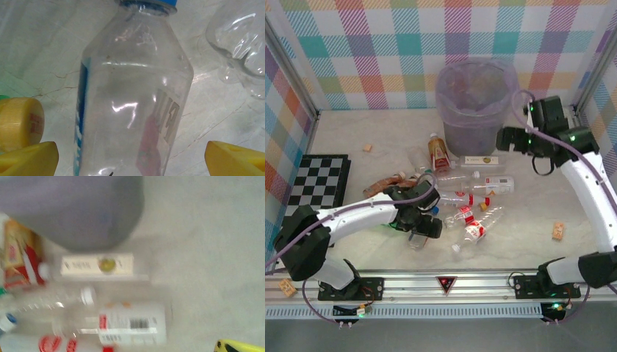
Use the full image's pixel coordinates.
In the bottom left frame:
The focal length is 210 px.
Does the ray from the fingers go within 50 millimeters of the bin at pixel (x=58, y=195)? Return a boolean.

false

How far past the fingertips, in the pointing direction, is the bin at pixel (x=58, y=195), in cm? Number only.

12.5

